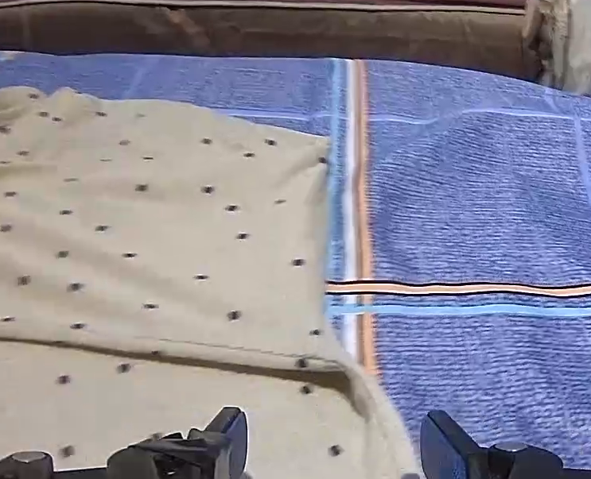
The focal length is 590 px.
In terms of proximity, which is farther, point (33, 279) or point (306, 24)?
point (306, 24)

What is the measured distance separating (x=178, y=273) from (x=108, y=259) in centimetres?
3.4

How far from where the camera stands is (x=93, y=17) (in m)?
0.776

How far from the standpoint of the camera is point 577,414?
207 mm

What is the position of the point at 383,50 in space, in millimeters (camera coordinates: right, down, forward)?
(129, -286, 856)

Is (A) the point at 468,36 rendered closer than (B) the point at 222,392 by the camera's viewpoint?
No

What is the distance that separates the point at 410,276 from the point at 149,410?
0.132 meters

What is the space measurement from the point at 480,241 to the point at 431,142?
0.263ft

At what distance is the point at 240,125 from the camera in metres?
0.346

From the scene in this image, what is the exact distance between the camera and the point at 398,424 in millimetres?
195

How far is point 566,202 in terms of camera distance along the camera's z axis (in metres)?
0.318

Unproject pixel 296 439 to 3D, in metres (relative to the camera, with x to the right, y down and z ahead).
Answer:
(0.000, 0.069, 0.197)

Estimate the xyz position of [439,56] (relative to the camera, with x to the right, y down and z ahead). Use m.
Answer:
(0.218, -0.285, 0.871)

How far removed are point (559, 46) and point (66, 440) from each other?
87.0 centimetres

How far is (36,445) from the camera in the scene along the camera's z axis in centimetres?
18.3

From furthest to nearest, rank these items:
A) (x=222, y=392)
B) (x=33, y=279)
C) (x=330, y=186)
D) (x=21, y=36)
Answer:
(x=21, y=36) → (x=330, y=186) → (x=33, y=279) → (x=222, y=392)

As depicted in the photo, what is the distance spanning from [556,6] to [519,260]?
0.708m

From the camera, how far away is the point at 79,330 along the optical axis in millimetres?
223

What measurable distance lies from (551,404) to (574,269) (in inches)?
3.45

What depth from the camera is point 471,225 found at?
29.7cm

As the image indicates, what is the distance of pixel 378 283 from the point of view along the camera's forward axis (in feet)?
0.866

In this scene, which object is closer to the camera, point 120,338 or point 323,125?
point 120,338

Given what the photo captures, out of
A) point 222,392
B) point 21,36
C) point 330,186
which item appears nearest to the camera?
point 222,392
